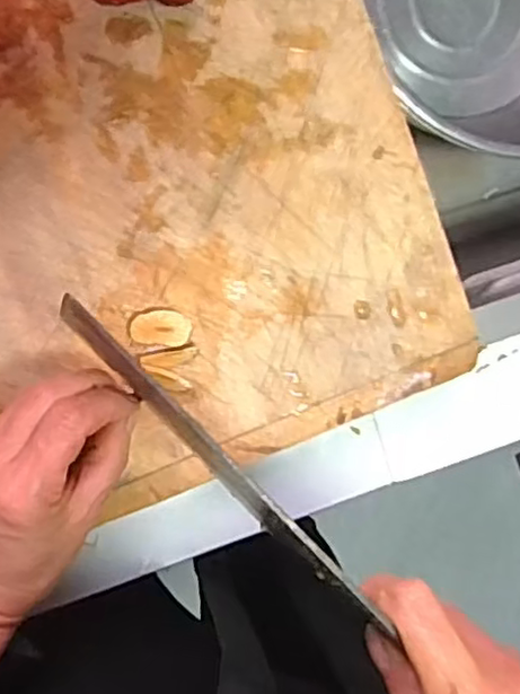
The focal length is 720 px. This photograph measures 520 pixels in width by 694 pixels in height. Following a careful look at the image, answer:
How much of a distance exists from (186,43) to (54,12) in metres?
0.069

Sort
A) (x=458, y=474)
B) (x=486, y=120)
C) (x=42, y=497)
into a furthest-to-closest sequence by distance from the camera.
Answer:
1. (x=458, y=474)
2. (x=486, y=120)
3. (x=42, y=497)

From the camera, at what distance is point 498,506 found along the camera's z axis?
1.399m

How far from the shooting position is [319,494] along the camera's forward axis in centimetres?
44.1

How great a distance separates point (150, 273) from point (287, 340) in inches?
3.24

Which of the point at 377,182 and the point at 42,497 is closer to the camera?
the point at 42,497

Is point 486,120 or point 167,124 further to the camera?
point 486,120

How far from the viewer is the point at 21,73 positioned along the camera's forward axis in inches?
13.57

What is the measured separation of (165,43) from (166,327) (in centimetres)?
14.7

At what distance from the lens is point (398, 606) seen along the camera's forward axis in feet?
0.898

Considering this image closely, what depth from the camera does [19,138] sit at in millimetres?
347

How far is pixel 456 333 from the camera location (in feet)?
1.363

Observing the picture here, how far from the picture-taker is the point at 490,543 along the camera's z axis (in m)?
1.404

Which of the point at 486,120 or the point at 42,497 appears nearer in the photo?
the point at 42,497

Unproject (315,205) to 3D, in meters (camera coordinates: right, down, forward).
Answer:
(0.028, -0.076, 0.389)

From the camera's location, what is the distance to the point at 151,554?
0.419 meters

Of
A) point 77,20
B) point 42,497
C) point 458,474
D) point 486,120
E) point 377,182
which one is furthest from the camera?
point 458,474

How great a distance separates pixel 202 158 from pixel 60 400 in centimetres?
14.8

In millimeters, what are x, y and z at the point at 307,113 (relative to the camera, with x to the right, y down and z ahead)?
(24, -124, 381)

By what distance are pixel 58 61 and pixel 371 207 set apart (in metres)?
0.182

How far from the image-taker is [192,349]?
380 millimetres

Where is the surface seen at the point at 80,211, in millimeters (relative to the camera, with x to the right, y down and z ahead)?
(-93, -70, 360)

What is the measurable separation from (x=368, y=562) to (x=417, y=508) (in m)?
0.132
